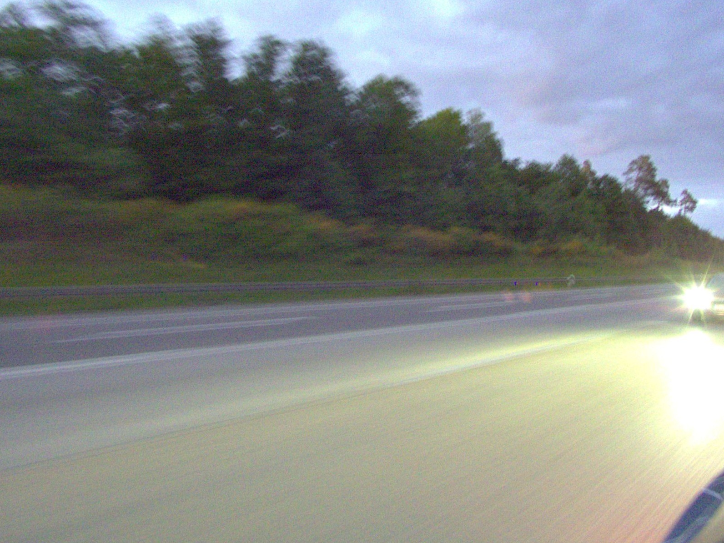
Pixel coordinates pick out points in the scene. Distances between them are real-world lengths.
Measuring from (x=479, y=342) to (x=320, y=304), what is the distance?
11.6m

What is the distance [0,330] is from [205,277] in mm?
11705

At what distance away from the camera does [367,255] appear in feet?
103

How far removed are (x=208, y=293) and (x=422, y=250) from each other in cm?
1945

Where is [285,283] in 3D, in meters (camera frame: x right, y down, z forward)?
(-4.28, 0.62, 25.15)

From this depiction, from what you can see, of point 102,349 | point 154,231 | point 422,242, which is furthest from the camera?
point 422,242

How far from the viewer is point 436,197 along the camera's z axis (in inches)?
1993

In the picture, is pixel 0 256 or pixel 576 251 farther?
pixel 576 251

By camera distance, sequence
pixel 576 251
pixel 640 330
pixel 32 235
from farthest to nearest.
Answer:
pixel 576 251
pixel 32 235
pixel 640 330

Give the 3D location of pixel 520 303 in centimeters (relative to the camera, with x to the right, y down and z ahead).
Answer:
(712, 138, 2042)

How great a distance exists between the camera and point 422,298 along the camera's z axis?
79.1 feet

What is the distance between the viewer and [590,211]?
79.8 m

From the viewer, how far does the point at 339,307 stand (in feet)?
59.6

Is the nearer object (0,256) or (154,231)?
(0,256)

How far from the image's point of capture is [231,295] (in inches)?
803

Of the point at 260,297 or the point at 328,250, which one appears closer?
the point at 260,297

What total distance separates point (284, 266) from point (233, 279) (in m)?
3.78

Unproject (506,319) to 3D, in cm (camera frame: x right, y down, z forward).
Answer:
(430, 138, 1354)

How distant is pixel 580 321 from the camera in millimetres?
13208

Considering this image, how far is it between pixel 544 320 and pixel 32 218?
21203 mm

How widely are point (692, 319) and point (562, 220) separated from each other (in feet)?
199

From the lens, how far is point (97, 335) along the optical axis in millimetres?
10173

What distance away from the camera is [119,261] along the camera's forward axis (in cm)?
2107
